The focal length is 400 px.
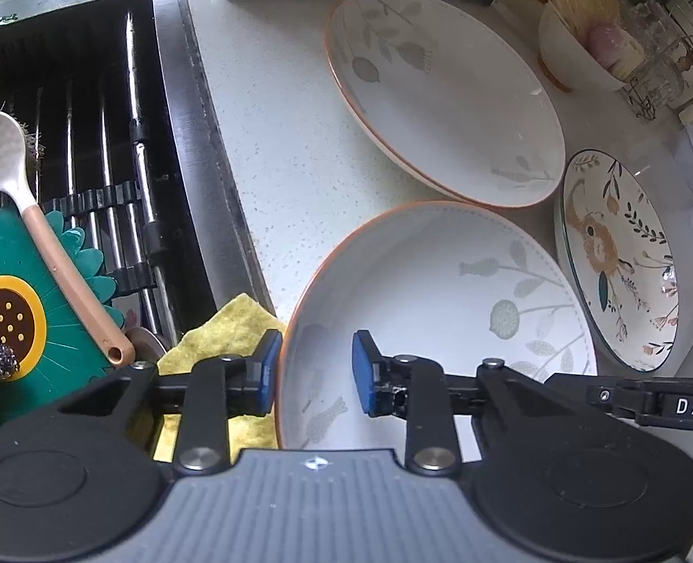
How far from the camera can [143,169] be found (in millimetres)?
192

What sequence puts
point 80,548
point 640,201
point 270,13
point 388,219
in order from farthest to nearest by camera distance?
point 640,201 > point 270,13 > point 388,219 > point 80,548

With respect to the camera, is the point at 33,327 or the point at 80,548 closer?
the point at 80,548

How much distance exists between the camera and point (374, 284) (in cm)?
18.7

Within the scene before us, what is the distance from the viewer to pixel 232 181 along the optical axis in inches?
7.62

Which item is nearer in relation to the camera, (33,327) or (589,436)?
(589,436)

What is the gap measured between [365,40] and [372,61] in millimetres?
17

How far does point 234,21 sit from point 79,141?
151 millimetres

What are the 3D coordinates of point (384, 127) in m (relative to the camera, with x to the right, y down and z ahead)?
(0.024, -0.093, 0.230)

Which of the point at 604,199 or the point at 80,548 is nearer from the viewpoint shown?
the point at 80,548

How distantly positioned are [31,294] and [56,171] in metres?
0.098

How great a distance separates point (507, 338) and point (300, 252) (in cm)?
12.7

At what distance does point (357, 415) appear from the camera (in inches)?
6.90

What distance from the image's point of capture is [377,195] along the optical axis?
221 millimetres

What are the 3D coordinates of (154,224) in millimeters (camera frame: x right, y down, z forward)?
(-98, -28, 186)

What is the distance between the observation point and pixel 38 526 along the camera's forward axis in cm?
3.5

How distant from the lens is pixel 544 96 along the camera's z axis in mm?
260

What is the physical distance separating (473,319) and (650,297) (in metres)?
0.219

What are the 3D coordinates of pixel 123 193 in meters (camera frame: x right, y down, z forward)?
(-0.156, -0.060, 0.245)

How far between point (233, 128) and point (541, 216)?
0.216m

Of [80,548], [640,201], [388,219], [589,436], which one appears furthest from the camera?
[640,201]

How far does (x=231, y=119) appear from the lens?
0.202 metres

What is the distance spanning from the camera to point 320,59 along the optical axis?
235 millimetres
